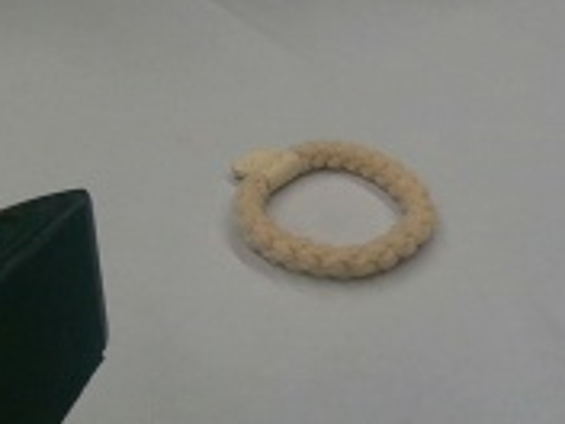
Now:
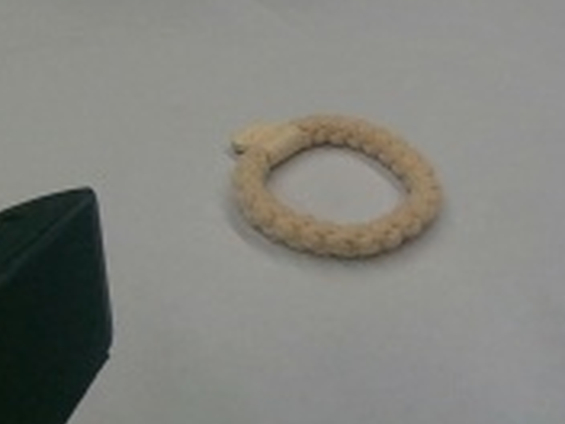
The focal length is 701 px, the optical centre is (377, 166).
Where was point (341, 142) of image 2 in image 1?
[338, 167]
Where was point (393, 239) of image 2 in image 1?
[388, 259]
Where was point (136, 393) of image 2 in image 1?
[137, 414]
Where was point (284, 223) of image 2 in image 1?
[282, 246]
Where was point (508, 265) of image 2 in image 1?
[503, 282]
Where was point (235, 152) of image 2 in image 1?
[235, 178]
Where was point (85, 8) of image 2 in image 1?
[91, 42]
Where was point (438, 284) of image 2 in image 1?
[433, 302]
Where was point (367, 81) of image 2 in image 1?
[365, 106]
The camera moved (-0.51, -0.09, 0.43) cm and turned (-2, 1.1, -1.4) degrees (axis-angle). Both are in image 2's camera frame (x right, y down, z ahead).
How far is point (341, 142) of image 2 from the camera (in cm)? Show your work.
Same point in image 1: (338, 167)
Lens distortion: small
Without the rotation = (338, 167) rotated by (2, -1.1, 1.4) degrees = (325, 141)
Disparity in x = 325 - 341 = -16 px
Pixels from centre = 325 - 377 = -52 px
Depth = (focal length · move right - pixels from centre · move ahead) / disparity = (701 · (-0.51) - (-52) · 0.43) / (-16) = (-357.51 - (-22.36)) / (-16) = -335.15 / (-16) = 20.9 cm
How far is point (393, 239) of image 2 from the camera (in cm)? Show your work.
Same point in image 1: (388, 259)
Lens distortion: small
Without the rotation = (388, 259) rotated by (2, -1.1, 1.4) degrees = (373, 234)
Disparity in x = 373 - 393 = -20 px
Pixels from centre = 373 - 377 = -4 px
Depth = (focal length · move right - pixels from centre · move ahead) / disparity = (701 · (-0.51) - (-4) · 0.43) / (-20) = (-357.51 - (-1.72)) / (-20) = -355.79 / (-20) = 17.8 cm
